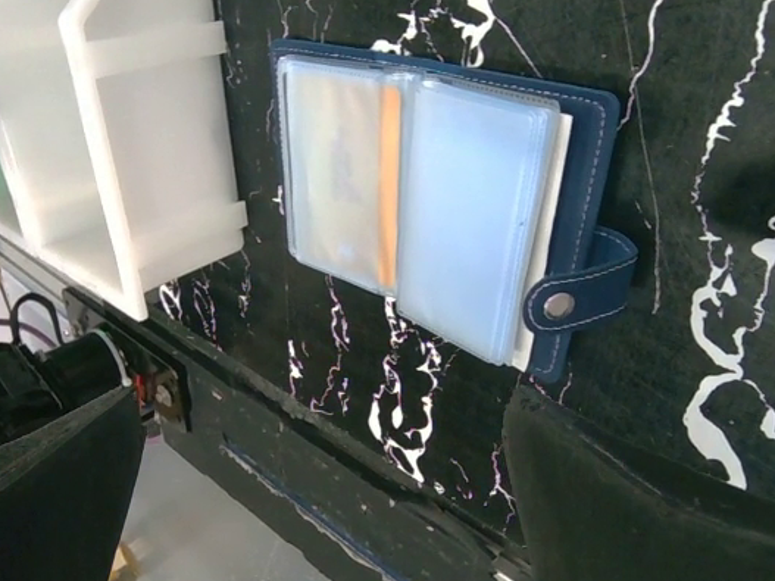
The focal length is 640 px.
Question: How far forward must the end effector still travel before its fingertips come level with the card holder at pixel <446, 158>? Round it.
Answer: 10 centimetres

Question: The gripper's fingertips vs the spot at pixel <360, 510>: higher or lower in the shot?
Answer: higher

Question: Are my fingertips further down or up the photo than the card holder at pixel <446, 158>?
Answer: down

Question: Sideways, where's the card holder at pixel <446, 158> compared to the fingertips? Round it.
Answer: right by 4 centimetres

